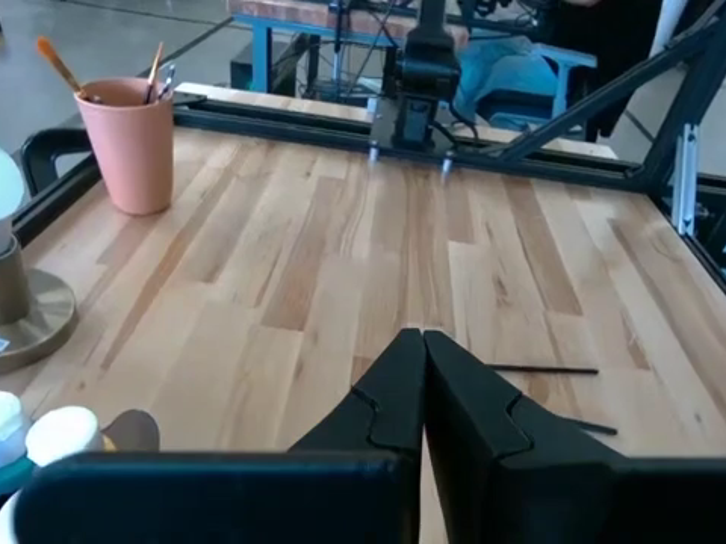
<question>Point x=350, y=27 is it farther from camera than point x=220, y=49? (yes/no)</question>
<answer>no</answer>
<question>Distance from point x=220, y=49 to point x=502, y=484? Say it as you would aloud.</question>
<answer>four hundred twenty-nine centimetres</answer>
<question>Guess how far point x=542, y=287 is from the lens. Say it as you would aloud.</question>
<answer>fifty-one centimetres</answer>
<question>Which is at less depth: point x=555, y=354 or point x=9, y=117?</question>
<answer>point x=555, y=354</answer>
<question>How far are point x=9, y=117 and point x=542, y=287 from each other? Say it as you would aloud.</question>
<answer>two hundred ninety-seven centimetres</answer>
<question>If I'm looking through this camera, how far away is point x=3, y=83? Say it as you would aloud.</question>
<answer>two hundred eighty-six centimetres</answer>
